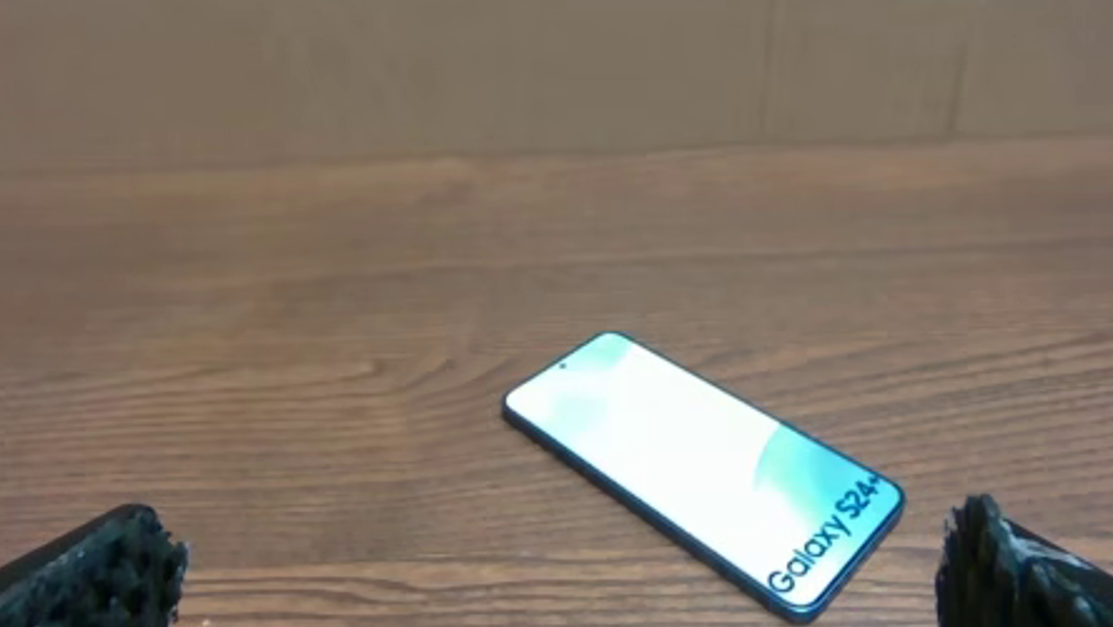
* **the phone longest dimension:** 15 cm
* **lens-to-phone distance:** 31 cm
